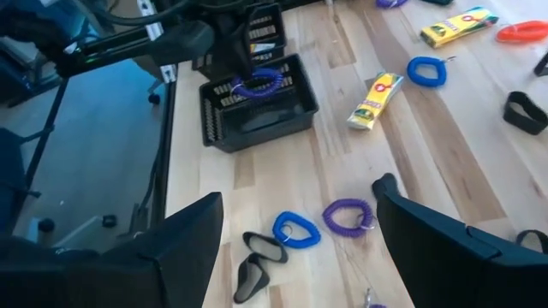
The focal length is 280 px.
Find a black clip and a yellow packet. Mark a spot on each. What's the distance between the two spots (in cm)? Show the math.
Black clip: at (532, 124), depth ≈ 31.6 cm
Yellow packet: at (387, 84), depth ≈ 37.5 cm
Gap across the image ≈ 15.7 cm
Depth gap = 37.5 − 31.6 = 5.9 cm
Distance = √(gap across the image² + depth gap²) = √(15.7² + 5.9²) = 16.8 cm
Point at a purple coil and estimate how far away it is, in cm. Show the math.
Position in the image: (345, 204)
Edges: (347, 198), (347, 236)
Apparent size = 236 − 198 = 38 px
Physical size ≈ 4.4 cm
Distance from the camera = focal length × physical size ÷ apparent size = 280 × 4.4 ÷ 38 = 32.4 cm
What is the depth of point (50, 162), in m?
1.760
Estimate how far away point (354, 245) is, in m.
0.311
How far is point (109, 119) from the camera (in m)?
1.812
